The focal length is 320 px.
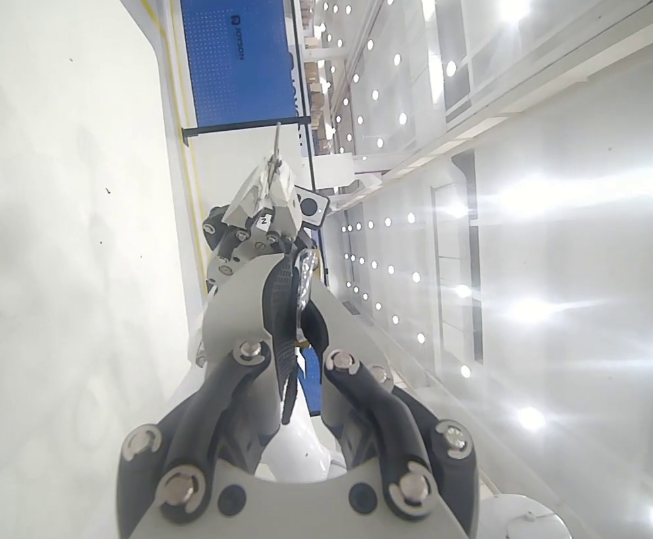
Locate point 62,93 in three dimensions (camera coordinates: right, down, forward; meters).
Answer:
(-0.257, -0.172, 0.285)

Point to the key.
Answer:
(278, 144)

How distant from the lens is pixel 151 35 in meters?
2.383

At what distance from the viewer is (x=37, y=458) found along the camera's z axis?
208 mm

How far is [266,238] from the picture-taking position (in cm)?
21.2

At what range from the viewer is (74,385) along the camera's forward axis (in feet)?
0.860

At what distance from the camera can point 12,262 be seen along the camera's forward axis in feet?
0.691

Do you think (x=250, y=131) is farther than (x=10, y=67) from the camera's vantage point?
Yes

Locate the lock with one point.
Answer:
(309, 265)

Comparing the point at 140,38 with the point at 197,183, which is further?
the point at 197,183

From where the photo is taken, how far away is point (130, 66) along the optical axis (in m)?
0.444

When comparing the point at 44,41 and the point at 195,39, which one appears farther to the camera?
the point at 195,39

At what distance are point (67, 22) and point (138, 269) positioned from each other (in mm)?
286

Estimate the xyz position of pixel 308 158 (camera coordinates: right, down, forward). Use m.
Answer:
(-0.173, -1.050, 3.032)

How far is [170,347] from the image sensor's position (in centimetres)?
51.6

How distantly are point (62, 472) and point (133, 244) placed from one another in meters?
0.279

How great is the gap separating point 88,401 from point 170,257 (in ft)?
1.031

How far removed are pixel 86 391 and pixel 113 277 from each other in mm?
134

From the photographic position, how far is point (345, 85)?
661.3 cm
